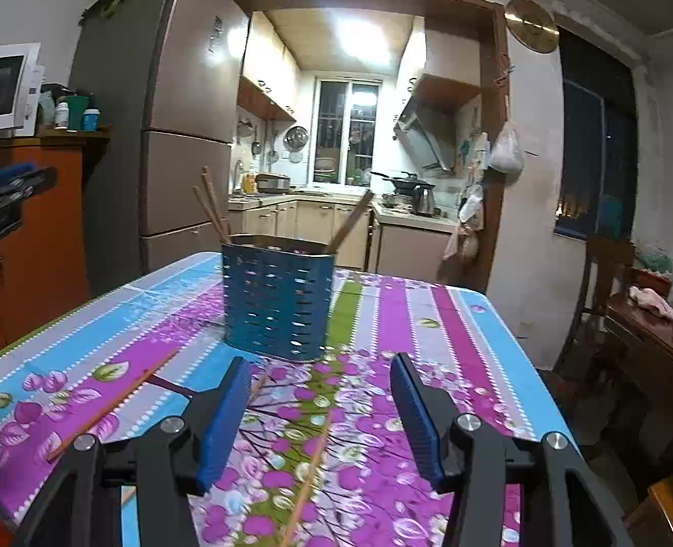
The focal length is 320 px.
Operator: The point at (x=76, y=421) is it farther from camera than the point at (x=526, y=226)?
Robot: No.
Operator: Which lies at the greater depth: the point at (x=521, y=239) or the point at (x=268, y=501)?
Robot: point at (x=521, y=239)
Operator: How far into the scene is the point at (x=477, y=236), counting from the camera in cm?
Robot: 153
